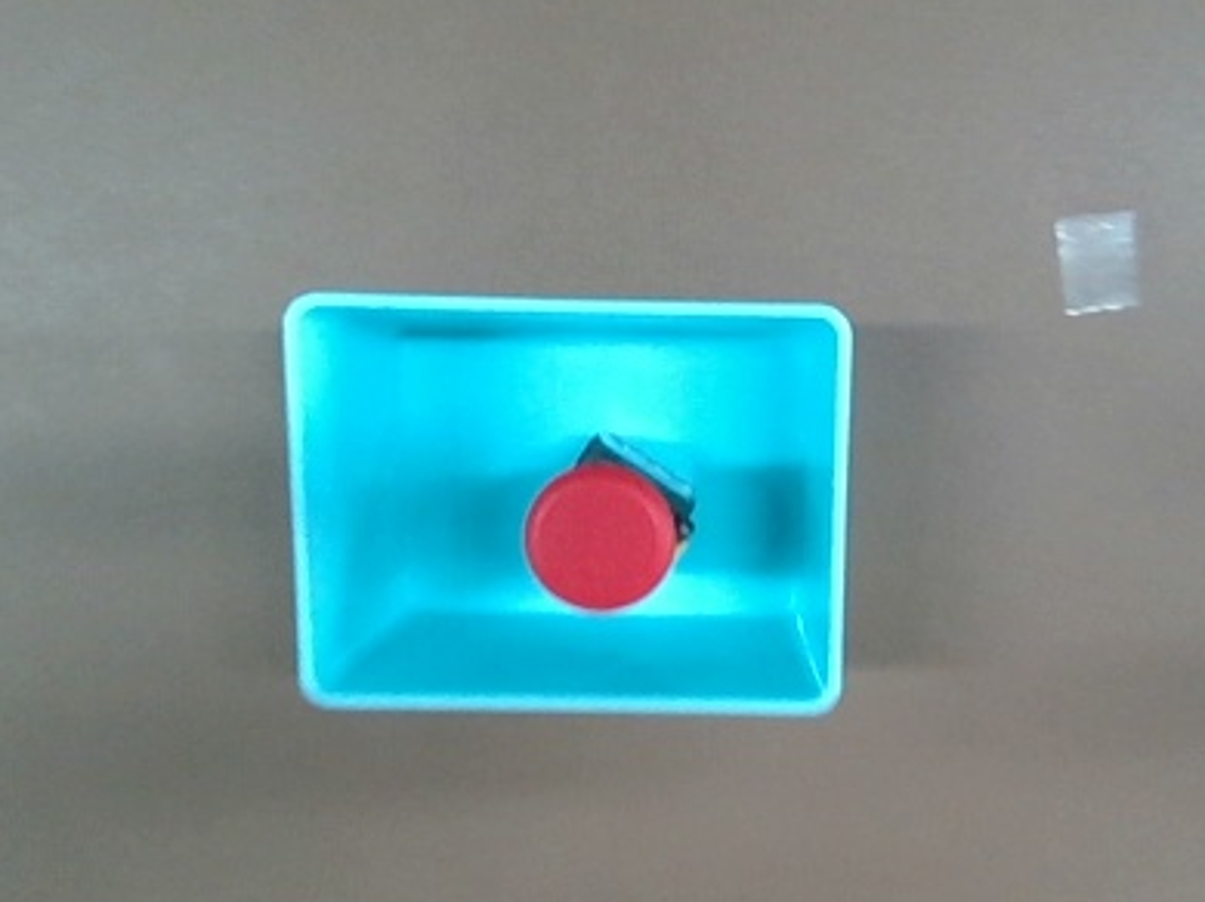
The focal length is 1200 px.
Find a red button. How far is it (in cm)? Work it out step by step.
Pixel: (597, 523)
Endpoints: (549, 484), (654, 589)
Apparent size = √((654 - 549)² + (589 - 484)²) = 148 px
Real size ≈ 3.7 cm
Distance from the camera = focal length × real size / apparent size = 1200 × 3.7 / 148 = 30.0 cm
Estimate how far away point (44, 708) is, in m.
0.39
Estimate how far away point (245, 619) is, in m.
0.38
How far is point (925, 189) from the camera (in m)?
0.37
